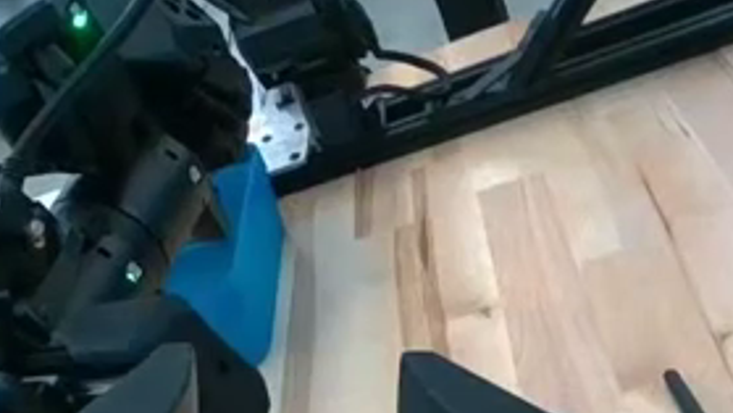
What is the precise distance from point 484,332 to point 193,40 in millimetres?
221

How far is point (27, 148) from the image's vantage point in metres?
0.287

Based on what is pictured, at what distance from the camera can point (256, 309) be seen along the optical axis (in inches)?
19.95

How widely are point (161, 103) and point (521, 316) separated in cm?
22.7

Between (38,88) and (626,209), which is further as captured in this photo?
(626,209)

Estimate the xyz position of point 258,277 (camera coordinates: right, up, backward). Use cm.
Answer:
(-6.9, -4.5, -53.1)

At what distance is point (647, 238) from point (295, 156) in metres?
0.285

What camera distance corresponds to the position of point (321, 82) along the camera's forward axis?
2.131ft

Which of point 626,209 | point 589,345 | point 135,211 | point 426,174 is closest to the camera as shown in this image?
point 135,211

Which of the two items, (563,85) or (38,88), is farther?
(563,85)

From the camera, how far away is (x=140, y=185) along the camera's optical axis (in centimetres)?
33.0

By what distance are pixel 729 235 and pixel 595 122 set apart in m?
0.156

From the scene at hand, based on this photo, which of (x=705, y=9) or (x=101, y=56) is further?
(x=705, y=9)

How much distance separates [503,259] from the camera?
0.518 m

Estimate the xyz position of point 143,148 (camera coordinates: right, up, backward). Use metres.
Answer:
(-0.091, 0.024, -0.338)

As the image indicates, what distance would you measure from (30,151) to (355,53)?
0.386 m

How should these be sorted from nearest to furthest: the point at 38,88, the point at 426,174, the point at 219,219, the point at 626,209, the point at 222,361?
the point at 222,361 → the point at 38,88 → the point at 219,219 → the point at 626,209 → the point at 426,174

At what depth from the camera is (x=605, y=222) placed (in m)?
0.513

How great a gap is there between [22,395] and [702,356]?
29.9cm

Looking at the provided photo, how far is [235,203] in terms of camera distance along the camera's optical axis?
0.638m

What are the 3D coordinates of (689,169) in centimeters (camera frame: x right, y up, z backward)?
(18.2, 2.1, -52.8)

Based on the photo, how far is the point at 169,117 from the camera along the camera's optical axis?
36.4cm

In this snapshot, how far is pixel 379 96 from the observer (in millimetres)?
689
